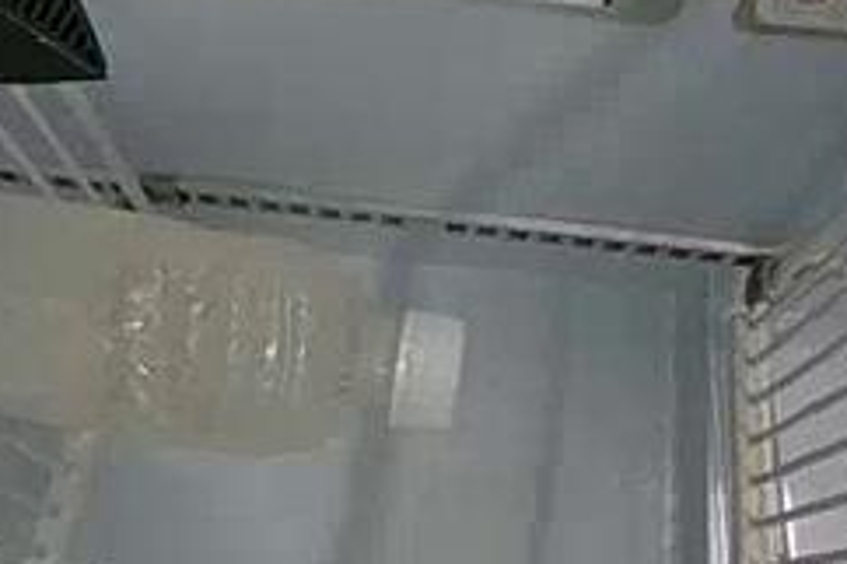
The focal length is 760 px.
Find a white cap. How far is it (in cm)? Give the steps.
Position in the image: (428, 345)
Opposite edges: (418, 427), (437, 313)
Apparent size = sqrt((437 - 418)^2 + (427 - 313)^2) = 116 px
Physical size: about 2.9 cm
Depth = focal length * physical size / apparent size = 760 * 2.9 / 116 = 19.0 cm
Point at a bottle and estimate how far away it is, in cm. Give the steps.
Position in the image: (64, 317)
Opposite edges: (130, 428), (164, 217)
Apparent size = sqrt((164 - 130)^2 + (428 - 217)^2) = 214 px
Physical size: about 5.2 cm
Depth = focal length * physical size / apparent size = 760 * 5.2 / 214 = 18.5 cm
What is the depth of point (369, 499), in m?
0.331
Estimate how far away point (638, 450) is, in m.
0.337
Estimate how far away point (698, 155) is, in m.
0.271
